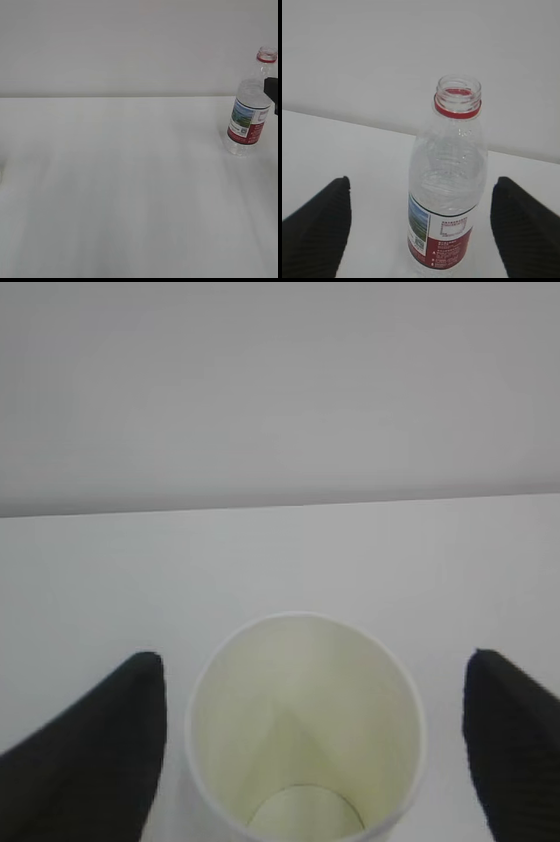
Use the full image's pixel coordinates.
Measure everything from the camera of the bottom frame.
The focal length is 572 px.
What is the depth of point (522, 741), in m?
0.09
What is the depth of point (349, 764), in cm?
26.8
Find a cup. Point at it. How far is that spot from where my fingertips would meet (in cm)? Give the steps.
Where the fingertips would meet: at (314, 694), depth: about 12.0 cm
Cup: at (304, 731), depth: about 26.7 cm
Ahead = object depth - fingertip depth = 26.7 - 12.0 = 14.7 cm
Right of the fingertips: about -0.2 cm
Down from the fingertips: about 5.6 cm
Straight-line distance = sqrt(ahead^2 + right^2 + down^2) = sqrt(14.7^2 + (-0.2)^2 + 5.6^2) = 15.7 cm
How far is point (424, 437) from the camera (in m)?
0.47
